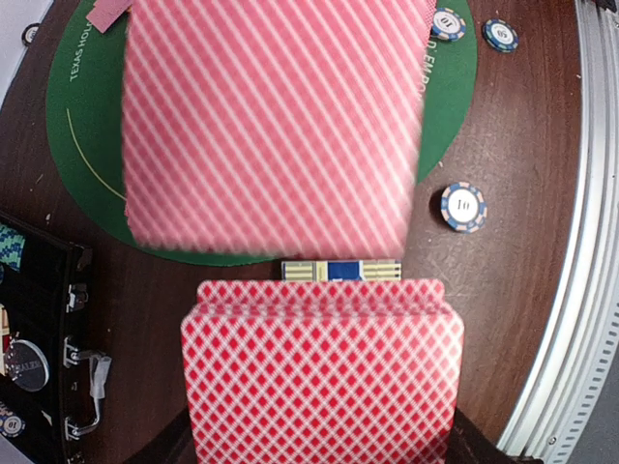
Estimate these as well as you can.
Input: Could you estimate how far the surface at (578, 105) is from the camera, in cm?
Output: The surface at (578, 105) sits about 25.8 centimeters away.
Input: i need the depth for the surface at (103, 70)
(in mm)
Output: Estimated at 264 millimeters.
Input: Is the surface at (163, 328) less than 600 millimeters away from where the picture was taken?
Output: Yep
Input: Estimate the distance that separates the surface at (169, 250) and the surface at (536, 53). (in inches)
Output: Around 16.7 inches, point to point.
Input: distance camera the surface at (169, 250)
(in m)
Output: 0.264 meters from the camera.
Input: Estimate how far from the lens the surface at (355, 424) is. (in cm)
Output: 6.6 centimeters from the camera.
